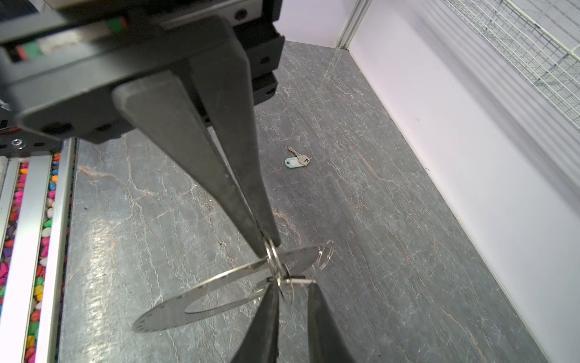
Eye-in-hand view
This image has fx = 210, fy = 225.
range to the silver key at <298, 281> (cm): 10.3
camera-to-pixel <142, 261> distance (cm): 27.2
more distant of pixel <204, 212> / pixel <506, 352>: pixel <506, 352>
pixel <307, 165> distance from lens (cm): 43.2
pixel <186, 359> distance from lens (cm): 24.4
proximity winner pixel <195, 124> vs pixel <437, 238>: pixel <195, 124>
